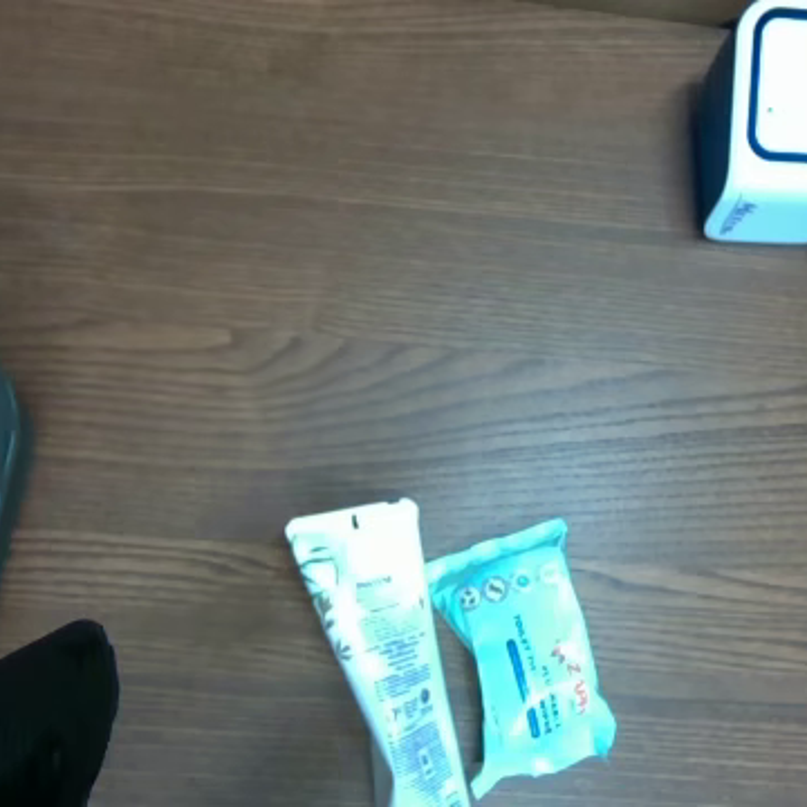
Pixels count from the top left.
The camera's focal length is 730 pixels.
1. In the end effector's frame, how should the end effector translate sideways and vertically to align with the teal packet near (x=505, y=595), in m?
0.010 to the right, 0.190 down
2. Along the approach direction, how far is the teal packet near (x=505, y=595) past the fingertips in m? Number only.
0.234
